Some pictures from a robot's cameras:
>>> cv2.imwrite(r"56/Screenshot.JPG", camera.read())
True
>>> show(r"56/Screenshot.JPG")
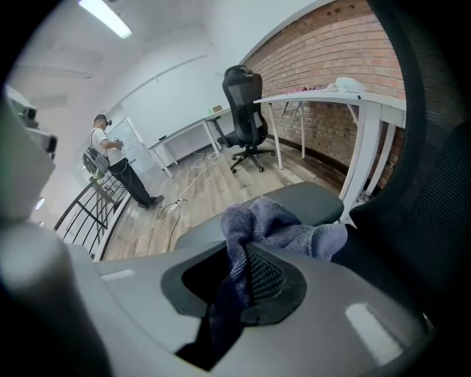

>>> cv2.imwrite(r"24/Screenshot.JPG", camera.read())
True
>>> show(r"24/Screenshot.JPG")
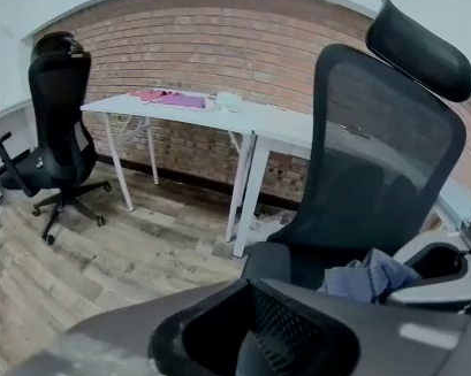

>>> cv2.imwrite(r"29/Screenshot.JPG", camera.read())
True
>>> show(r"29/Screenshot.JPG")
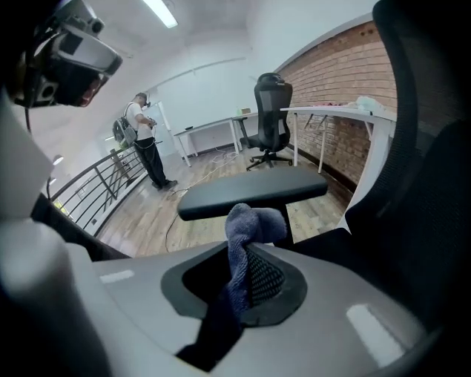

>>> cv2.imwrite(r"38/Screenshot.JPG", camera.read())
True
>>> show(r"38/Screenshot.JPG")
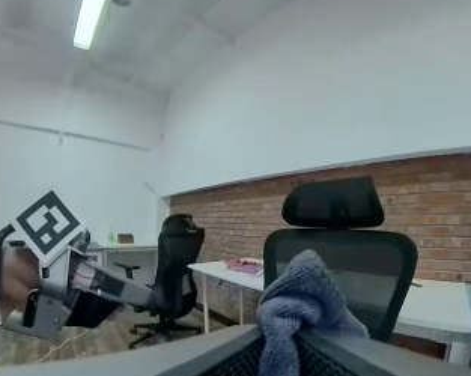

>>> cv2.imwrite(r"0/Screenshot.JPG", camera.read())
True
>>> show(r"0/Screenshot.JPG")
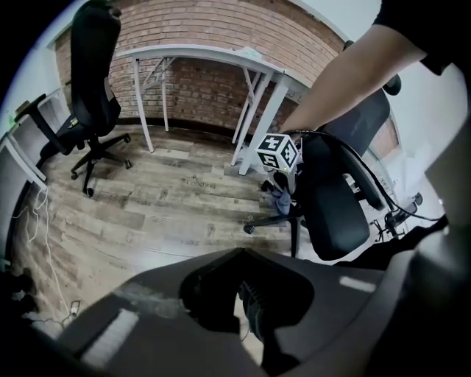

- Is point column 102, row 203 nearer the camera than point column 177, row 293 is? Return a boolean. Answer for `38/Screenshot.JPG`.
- False
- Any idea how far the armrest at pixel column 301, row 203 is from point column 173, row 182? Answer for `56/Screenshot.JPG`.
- 2.21 meters
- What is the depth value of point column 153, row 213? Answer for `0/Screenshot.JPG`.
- 0.56 meters
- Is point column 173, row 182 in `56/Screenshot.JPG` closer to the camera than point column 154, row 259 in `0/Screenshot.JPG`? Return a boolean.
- False
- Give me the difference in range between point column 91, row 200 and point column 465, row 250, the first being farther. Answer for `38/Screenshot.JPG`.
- 2.18 meters
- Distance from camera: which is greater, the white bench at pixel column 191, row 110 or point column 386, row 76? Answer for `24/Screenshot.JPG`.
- The white bench at pixel column 191, row 110
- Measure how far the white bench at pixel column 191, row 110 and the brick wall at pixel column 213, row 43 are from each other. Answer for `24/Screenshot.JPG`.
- 0.59 meters
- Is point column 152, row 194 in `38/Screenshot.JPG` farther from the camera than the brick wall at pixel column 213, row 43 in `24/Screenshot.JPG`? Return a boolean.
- True
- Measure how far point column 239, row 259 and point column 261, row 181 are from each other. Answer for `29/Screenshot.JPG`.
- 0.12 meters
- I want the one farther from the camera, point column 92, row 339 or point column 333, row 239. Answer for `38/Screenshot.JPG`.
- Point column 92, row 339
